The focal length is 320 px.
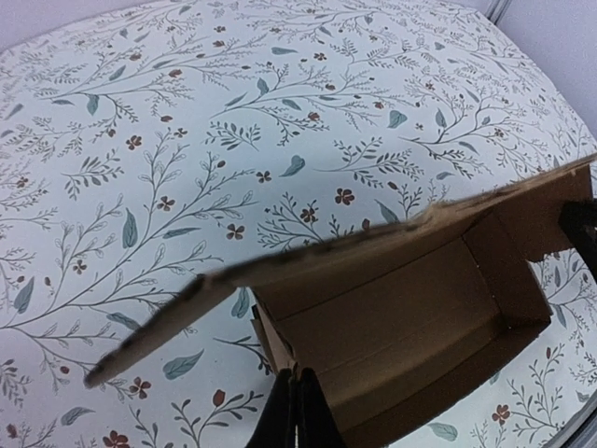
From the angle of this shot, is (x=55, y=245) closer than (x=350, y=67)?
Yes

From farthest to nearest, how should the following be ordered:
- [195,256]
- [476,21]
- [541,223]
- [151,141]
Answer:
[476,21] → [151,141] → [195,256] → [541,223]

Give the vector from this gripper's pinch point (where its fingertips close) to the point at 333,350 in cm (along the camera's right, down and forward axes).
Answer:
(2.5, 3.5, 10.7)

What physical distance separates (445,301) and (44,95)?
48.0 cm

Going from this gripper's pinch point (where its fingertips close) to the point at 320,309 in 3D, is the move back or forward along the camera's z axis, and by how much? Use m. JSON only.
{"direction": "forward", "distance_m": 0.117}

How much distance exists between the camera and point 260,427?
0.205 ft

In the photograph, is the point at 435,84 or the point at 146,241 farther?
the point at 435,84

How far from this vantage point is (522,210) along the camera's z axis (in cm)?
16.7

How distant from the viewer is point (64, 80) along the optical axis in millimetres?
300

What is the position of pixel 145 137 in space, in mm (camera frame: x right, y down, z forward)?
(-140, -76, 268)

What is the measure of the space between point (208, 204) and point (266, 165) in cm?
6.0

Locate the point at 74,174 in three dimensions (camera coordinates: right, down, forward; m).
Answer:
(-0.204, -0.042, 0.243)

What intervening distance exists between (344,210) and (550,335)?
9.25 inches

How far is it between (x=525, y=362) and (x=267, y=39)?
0.451m

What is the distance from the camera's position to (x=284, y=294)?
171 millimetres

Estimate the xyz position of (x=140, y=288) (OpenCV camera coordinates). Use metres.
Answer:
(-0.112, 0.050, 0.207)

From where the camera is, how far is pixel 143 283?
8.22 inches

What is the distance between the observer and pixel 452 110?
0.337 meters

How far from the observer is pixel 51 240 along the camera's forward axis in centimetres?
21.2

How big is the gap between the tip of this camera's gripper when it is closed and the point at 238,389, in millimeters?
115

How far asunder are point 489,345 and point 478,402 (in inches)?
1.82

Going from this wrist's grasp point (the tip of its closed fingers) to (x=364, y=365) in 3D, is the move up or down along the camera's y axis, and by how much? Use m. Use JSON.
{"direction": "down", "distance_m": 0.046}

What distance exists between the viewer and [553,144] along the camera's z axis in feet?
1.144

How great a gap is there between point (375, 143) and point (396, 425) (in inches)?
9.45

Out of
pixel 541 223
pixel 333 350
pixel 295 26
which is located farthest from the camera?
pixel 295 26

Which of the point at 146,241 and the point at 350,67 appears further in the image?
the point at 350,67

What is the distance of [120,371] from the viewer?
7.01 inches
